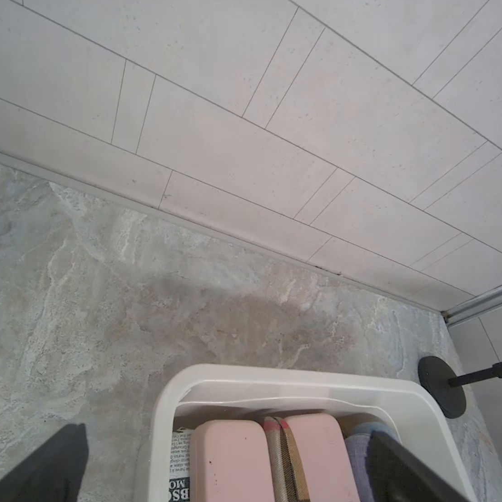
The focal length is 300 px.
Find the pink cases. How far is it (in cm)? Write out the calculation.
Location: (231, 465)
Edge pixels: (189, 470), (270, 470)
Size in the image = 270 - 189 = 81 px
Physical size ≈ 6.8 cm
Depth = focal length × physical size / size in the image = 300 × 6.8 / 81 = 25.2 cm
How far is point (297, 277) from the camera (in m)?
0.588
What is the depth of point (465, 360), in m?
0.704
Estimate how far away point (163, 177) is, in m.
0.495
